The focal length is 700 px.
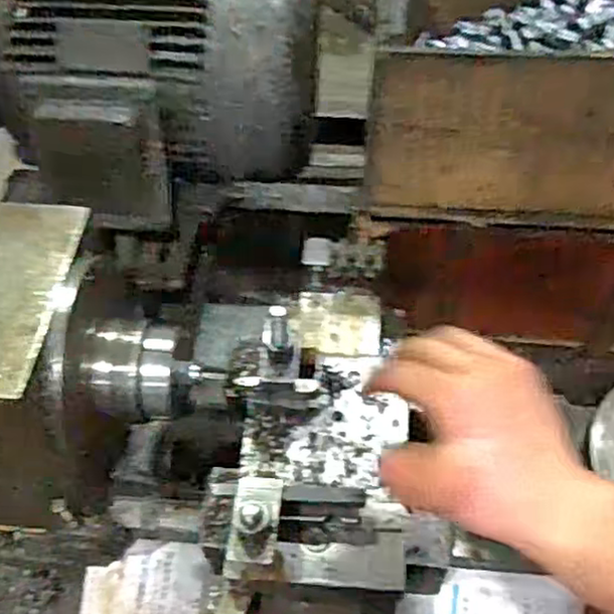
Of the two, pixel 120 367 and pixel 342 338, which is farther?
pixel 342 338

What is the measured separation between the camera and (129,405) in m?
0.456

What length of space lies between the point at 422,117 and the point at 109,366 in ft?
1.022

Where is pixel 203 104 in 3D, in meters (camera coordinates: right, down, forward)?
(-0.095, -0.181, 0.678)

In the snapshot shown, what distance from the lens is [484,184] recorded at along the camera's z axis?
2.012 ft

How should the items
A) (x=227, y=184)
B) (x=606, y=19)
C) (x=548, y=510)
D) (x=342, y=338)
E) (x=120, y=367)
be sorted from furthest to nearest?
1. (x=227, y=184)
2. (x=606, y=19)
3. (x=342, y=338)
4. (x=120, y=367)
5. (x=548, y=510)

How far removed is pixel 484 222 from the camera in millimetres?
635

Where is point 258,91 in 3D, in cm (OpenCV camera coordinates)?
(-4.6, -19.3, 68.2)

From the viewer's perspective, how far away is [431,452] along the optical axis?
0.322 m

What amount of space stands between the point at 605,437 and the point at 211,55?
47.0cm

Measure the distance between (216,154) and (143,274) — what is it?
5.77 inches

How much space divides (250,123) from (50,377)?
0.365 m

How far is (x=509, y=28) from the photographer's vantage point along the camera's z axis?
0.675m

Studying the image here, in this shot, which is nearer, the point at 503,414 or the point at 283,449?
the point at 503,414

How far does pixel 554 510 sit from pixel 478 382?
0.067 m

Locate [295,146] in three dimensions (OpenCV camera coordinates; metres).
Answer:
(-0.012, -0.152, 0.719)

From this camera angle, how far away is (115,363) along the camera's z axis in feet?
1.491

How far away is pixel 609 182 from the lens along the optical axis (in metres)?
0.603

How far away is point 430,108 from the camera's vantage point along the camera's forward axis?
1.887 ft

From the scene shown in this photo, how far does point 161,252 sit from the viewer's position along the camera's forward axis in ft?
2.461

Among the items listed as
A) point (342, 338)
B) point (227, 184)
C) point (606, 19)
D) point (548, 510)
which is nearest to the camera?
point (548, 510)

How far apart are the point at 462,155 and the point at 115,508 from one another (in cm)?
39.6

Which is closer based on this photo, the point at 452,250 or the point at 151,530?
the point at 151,530
